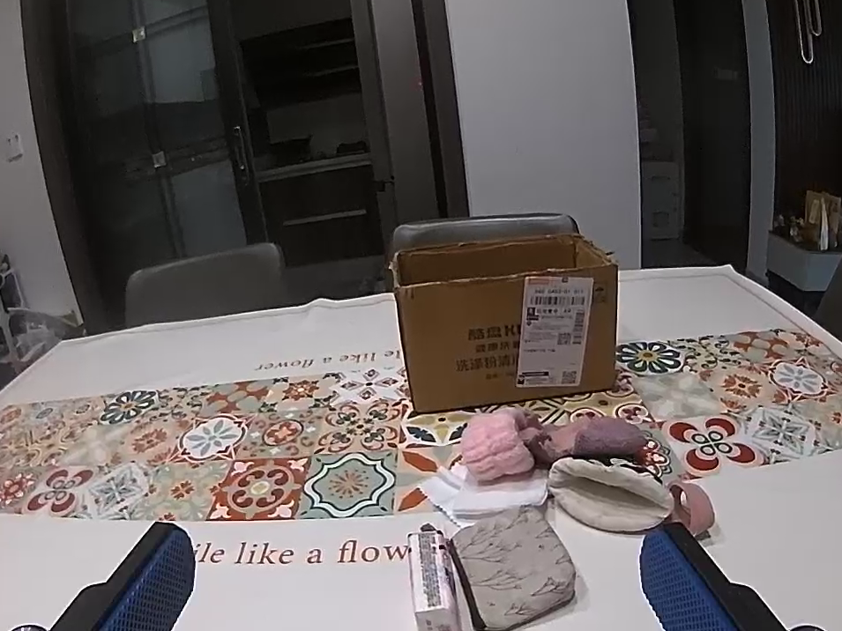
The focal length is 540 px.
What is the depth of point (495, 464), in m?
0.45
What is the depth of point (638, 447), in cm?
45.2
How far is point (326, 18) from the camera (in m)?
3.06
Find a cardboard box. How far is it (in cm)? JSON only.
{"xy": [503, 320], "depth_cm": 54.8}
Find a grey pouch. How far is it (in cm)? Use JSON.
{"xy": [513, 563], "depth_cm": 37.6}
